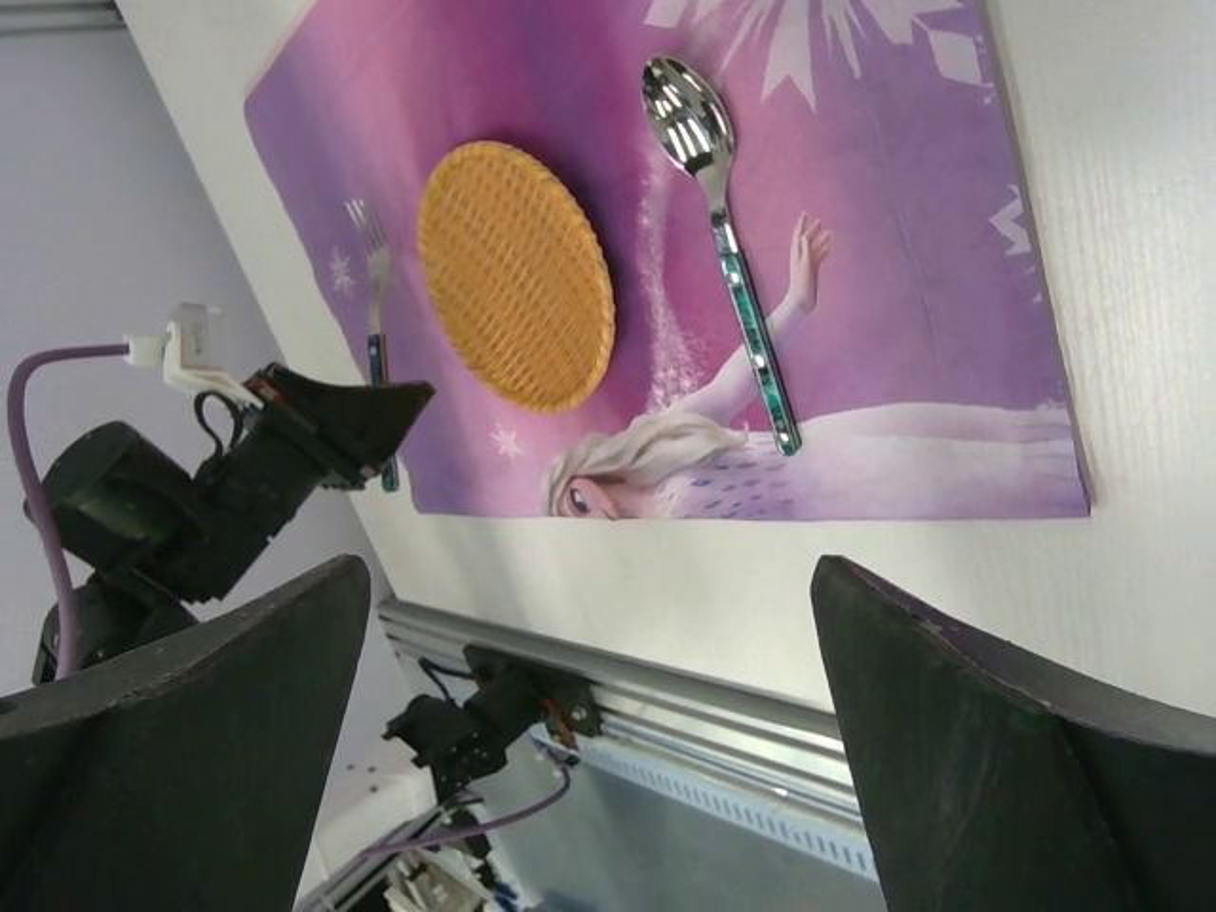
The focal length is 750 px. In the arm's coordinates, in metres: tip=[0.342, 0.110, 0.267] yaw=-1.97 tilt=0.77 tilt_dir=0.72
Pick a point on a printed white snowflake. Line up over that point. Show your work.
Printed white snowflake: pixel (960, 67)
Spot straight below the gripper: (986, 275)
Error right in the picture ≈ -0.029 m
Error up in the picture ≈ 0.076 m
Picture right, in the arm's axes = (cos(yaw), sin(yaw)) = (cos(-1.97), sin(-1.97)) = (-0.389, -0.921)
Picture up, in the arm's axes = (-sin(yaw), cos(yaw)) = (0.921, -0.389)
Move = error right × picture right + error up × picture up = -0.029 × (-0.389, -0.921) + 0.076 × (0.921, -0.389) = (0.081, -0.003) m
New position = tip + move = (0.342, 0.110) + (0.081, -0.003) = (0.423, 0.107) m
Length of the move = √(0.081² + (-0.003)²) = 0.081 m
Lined up before the move (within 0.02 m)? 0.081 ≥ 0.02, so no
